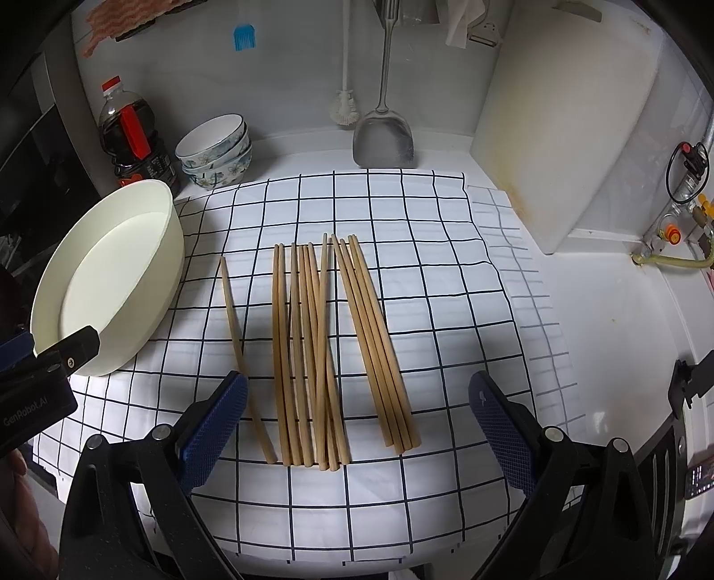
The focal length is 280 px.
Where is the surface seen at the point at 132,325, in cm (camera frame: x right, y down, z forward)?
(-22.0, 2.0, 20.0)

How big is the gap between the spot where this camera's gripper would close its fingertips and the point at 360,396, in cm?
11.1

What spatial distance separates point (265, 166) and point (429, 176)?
27.3 cm

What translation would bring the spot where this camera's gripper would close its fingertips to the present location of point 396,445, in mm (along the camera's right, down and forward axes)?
(30, 81, 78)

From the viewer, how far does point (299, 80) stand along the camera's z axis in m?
0.32

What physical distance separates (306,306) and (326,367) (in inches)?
2.61

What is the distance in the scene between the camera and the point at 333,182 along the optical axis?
35.0cm

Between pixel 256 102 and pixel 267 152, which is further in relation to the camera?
pixel 267 152

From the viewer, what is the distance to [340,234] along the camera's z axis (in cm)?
32.6

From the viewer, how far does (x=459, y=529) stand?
0.538 ft

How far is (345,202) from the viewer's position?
0.35m

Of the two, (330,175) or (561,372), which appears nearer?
(561,372)

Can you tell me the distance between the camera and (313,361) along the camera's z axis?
0.24 meters

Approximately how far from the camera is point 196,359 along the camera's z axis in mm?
239

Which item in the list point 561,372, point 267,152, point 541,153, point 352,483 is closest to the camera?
point 352,483

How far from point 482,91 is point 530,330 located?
0.42m

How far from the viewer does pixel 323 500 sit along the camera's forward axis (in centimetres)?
18.1

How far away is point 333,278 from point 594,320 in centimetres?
35.7

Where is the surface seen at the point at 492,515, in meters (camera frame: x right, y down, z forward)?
(0.119, 0.187, 0.168)

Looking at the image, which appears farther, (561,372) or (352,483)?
(561,372)

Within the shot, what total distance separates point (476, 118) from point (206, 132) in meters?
0.48

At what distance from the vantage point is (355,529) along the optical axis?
167 mm

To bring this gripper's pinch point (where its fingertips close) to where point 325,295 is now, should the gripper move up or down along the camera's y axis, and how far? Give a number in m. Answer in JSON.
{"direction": "up", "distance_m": 0.046}

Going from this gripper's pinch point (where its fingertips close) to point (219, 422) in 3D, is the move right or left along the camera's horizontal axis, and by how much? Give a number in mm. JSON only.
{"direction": "left", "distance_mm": 50}

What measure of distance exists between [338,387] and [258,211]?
0.25m

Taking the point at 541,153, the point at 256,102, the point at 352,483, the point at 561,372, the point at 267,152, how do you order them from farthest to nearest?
1. the point at 267,152
2. the point at 256,102
3. the point at 541,153
4. the point at 561,372
5. the point at 352,483

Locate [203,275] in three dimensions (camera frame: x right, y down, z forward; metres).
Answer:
(-0.186, -0.035, 0.290)
